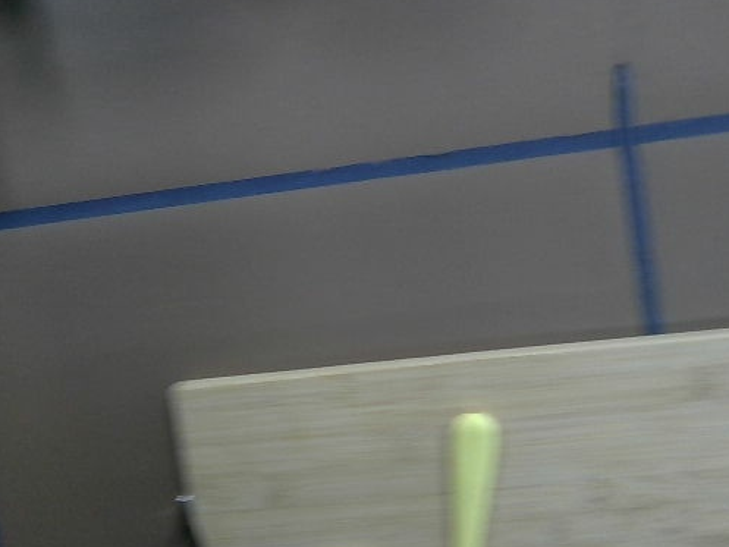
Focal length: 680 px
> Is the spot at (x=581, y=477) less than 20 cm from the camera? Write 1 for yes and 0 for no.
0
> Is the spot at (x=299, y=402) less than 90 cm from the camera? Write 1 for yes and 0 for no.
1
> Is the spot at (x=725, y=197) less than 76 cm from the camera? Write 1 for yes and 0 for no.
1
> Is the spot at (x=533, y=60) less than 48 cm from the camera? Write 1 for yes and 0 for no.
1
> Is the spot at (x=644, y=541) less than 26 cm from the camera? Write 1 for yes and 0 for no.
0
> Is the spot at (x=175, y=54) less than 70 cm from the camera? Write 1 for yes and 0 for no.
1
